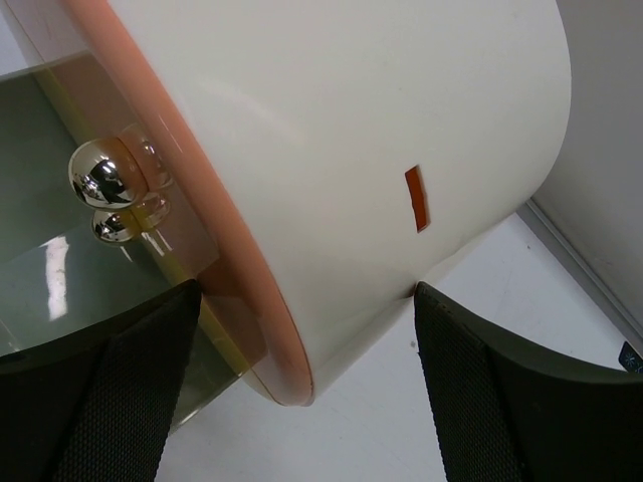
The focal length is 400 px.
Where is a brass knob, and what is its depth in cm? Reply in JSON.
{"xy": [105, 178], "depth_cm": 11.4}
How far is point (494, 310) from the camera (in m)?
0.446
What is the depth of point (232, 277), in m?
0.105
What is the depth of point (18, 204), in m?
0.264
